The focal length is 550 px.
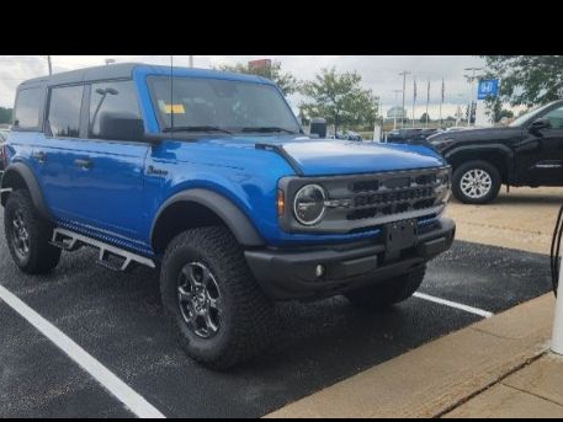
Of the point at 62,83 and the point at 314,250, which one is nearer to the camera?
the point at 314,250

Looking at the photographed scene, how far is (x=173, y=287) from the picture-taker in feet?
11.8

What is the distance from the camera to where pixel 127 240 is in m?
4.17

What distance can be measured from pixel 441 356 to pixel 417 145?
4.90ft

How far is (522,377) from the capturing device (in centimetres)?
339

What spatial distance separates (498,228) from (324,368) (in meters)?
5.48

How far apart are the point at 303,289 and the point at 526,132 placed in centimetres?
799

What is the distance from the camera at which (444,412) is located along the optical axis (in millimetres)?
2957

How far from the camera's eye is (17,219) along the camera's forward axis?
5.50 meters

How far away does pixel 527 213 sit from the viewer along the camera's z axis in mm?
9374

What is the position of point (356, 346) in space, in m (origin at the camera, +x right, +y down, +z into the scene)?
(0.53, 0.96, 3.89)

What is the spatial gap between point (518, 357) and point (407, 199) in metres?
1.27

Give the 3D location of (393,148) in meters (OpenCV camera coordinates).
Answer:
(0.76, -0.43, 3.86)

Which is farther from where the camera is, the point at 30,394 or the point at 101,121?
the point at 101,121

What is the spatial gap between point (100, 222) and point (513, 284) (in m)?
3.85

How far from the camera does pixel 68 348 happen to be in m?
3.70

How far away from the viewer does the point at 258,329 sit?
3210mm

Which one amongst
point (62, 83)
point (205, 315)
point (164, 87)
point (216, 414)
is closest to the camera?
point (216, 414)

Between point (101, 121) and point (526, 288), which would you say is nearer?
point (101, 121)

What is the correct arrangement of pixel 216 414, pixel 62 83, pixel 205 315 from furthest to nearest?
pixel 62 83
pixel 205 315
pixel 216 414

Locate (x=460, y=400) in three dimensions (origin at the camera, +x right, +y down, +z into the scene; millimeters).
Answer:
(990, 1055, 3089)

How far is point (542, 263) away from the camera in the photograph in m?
6.20

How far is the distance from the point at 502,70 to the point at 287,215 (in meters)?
22.8
